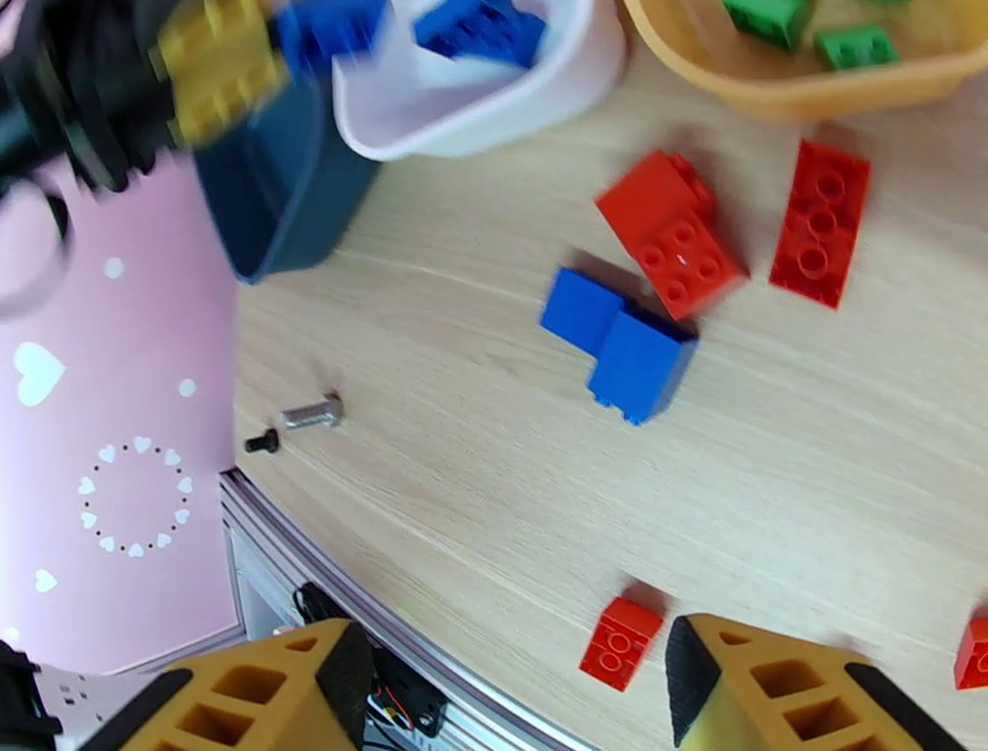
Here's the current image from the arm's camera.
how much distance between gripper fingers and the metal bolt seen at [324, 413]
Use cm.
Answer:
~32.7 centimetres.
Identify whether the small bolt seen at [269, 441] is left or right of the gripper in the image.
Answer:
Left.
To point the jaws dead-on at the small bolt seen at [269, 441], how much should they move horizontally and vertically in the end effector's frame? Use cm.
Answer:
23.3 centimetres left; 17.1 centimetres down.
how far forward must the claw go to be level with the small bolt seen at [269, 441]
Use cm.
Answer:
~32.8 centimetres.
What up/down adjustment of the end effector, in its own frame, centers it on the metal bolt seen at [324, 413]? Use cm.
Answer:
10.7 centimetres down.
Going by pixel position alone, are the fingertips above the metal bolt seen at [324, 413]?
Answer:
No.
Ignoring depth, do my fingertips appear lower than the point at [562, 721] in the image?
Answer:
No.
